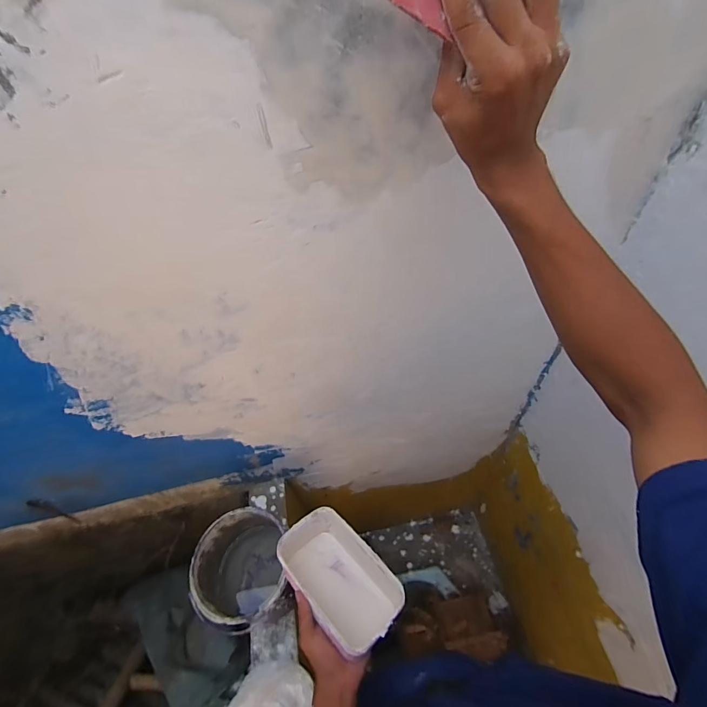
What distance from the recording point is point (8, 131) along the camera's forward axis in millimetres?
295

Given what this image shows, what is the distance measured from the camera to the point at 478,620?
131.5cm

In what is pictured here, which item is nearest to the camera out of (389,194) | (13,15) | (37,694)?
(13,15)

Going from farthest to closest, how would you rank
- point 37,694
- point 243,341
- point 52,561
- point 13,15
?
point 52,561 → point 37,694 → point 243,341 → point 13,15

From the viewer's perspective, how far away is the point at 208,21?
0.888 ft

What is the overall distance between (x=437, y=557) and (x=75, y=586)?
1.334 m

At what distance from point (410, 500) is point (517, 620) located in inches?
21.15

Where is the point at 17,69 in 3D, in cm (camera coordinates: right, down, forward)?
(-25.1, -21.2, 27.1)

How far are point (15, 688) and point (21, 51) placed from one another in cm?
150.6

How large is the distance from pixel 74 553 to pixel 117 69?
5.115ft

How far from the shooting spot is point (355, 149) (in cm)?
36.3

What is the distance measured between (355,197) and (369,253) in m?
0.077

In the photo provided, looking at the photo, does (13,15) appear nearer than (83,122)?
Yes

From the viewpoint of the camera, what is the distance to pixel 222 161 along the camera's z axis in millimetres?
350

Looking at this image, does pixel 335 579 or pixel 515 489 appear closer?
pixel 335 579

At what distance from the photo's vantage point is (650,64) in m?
0.355

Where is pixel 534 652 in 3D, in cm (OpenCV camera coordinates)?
(58.6, 96.5, 117.3)

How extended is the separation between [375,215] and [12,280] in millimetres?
408

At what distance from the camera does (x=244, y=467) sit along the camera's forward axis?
0.865 metres

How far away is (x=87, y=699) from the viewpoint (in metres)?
1.167

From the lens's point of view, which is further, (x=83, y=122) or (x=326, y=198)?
(x=326, y=198)

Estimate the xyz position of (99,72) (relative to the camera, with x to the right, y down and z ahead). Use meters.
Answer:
(-0.195, -0.216, 0.278)

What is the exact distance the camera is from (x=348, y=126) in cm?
34.5
